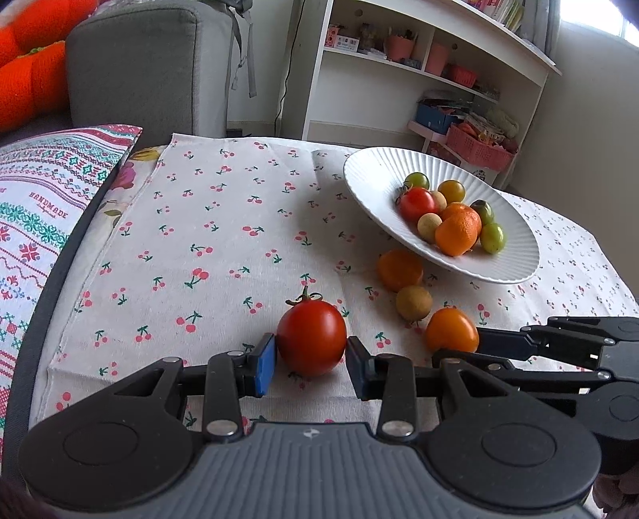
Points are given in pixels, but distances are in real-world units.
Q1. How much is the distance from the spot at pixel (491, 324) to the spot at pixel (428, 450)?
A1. Approximately 20.7 cm.

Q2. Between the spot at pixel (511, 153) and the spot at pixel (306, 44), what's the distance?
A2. Approximately 97.4 cm.

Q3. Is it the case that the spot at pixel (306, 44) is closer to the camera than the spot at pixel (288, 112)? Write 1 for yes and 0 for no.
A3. 1

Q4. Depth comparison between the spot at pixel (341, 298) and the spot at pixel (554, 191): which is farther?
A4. The spot at pixel (554, 191).

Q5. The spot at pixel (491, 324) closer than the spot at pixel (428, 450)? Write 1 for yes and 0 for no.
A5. 0

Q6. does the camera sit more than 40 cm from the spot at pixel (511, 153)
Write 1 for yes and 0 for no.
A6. 1

